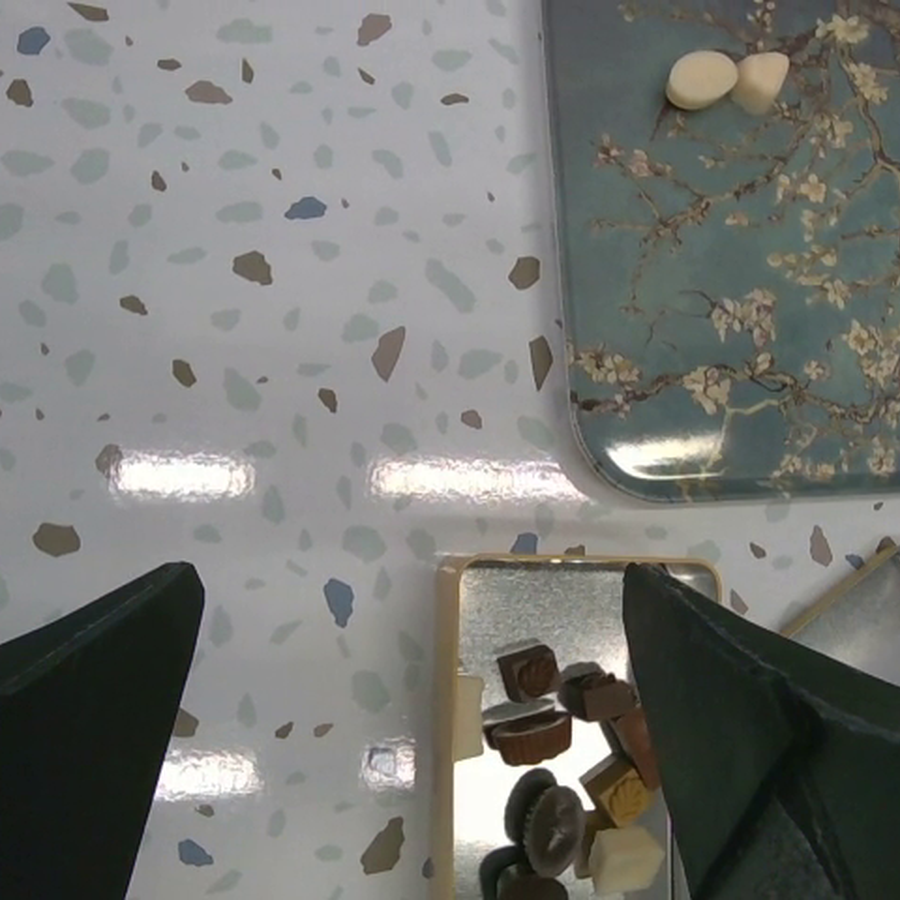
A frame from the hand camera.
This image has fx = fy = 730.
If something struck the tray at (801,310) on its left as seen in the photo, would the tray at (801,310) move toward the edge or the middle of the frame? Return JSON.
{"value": "the edge"}
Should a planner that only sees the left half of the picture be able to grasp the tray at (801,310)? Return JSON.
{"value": "no"}
